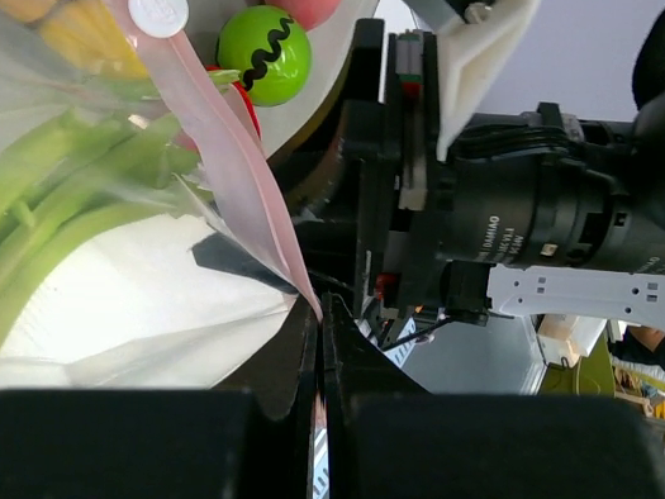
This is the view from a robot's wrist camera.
Q1. Looking at this photo, what's the depth of the surface at (x=485, y=353), in meters? Format: JSON
A1. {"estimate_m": 0.89}

Q2. How much distance separates the camera from the surface at (x=389, y=100), in meters? Format: JSON
A2. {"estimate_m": 0.15}

Q3. Need depth of the surface at (x=532, y=280) from the camera. Measure in meters. Format: JSON
A3. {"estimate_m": 0.53}

Q4. Calculate the distance from the surface at (x=389, y=100) to the surface at (x=485, y=353). Measure in meters. Format: JSON
A4. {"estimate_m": 0.81}

Q5. Please report the distance between the lens and the surface at (x=226, y=13). Measure in meters. Format: JSON
A5. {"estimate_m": 0.45}

